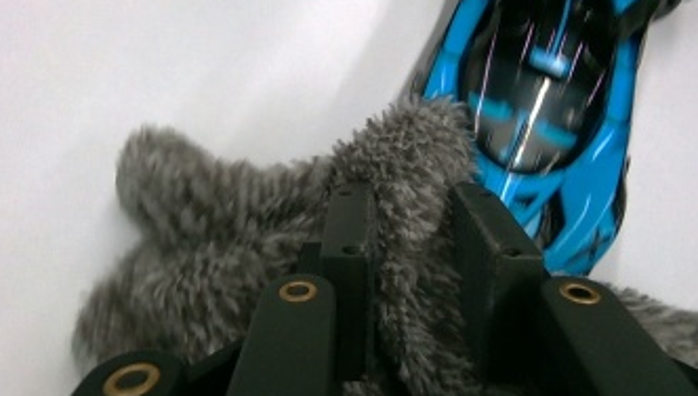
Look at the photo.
**At what distance from the camera does the spot at pixel (301, 100) appear? (in mm) Use a full sentence.**
Seen from the camera, the spot at pixel (301, 100) lies at a depth of 157 millimeters.

**For the spot at pixel (480, 281) and the spot at pixel (381, 91), whose distance to the camera is larger? Use a full sentence.**
In terms of distance to the camera, between the spot at pixel (480, 281) and the spot at pixel (381, 91) the larger belongs to the spot at pixel (381, 91).

**If I'm looking through this camera, how far away is the spot at pixel (320, 22)? (in mm) Use a full sentence.**
From the lens, the spot at pixel (320, 22) is about 172 millimeters away.

**In three-dimensional space, how far apart are the spot at pixel (381, 91) and the spot at pixel (301, 100)? (in mm) Use a full sentence.**
In the real scene, the spot at pixel (381, 91) and the spot at pixel (301, 100) are separated by 28 millimeters, point to point.

**How far away does the spot at pixel (511, 106) sit from the point where this was shot? (in mm) Use a full sentence.**
The distance from the camera to the spot at pixel (511, 106) is 130 millimeters.

**Find the real distance, not the image one, between the spot at pixel (320, 22) and the spot at pixel (511, 106). (in mm) Use a full sentence.**
The actual distance between the spot at pixel (320, 22) and the spot at pixel (511, 106) is close to 82 millimeters.

**Tell me how far into the scene the spot at pixel (553, 22) sits, measured from the camera. (in mm) Use a full sentence.**
Relative to the camera, the spot at pixel (553, 22) sits at a depth of 139 millimeters.

